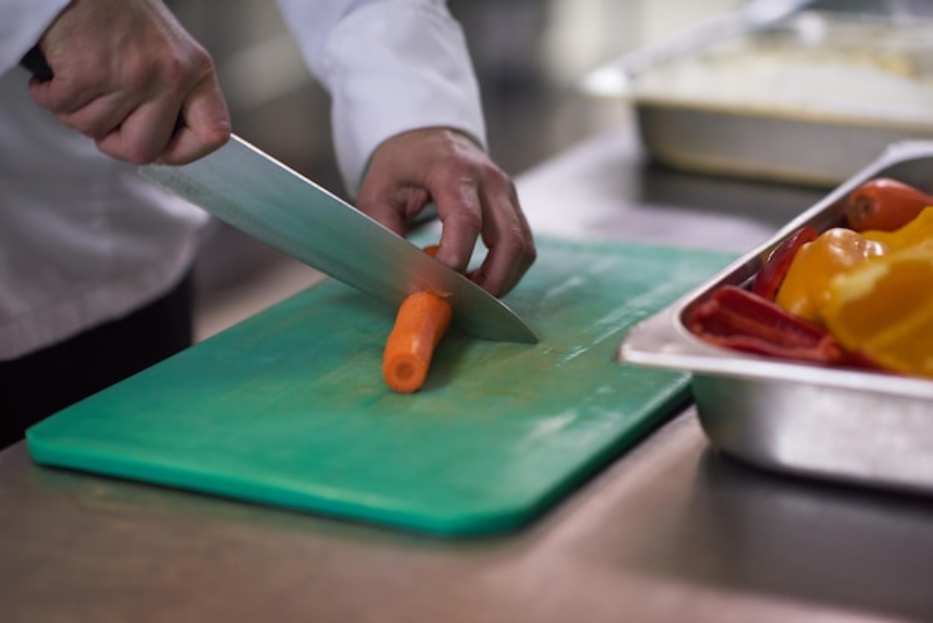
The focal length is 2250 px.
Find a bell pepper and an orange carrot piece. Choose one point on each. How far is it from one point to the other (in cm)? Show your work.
Bell pepper: at (762, 328), depth: about 112.5 cm
Orange carrot piece: at (415, 340), depth: about 123.3 cm
Gap across the image: about 17.6 cm
Depth gap = 123.3 - 112.5 = 10.8 cm
Total distance = sqrt(gap across the image^2 + depth gap^2) = sqrt(17.6^2 + 10.8^2) = 20.6 cm
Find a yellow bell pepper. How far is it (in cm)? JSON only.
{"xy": [823, 270], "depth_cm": 115.5}
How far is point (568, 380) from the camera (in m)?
1.233
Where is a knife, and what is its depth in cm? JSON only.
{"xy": [330, 236], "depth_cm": 129.4}
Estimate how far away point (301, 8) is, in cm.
152.5
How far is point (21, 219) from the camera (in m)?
1.489
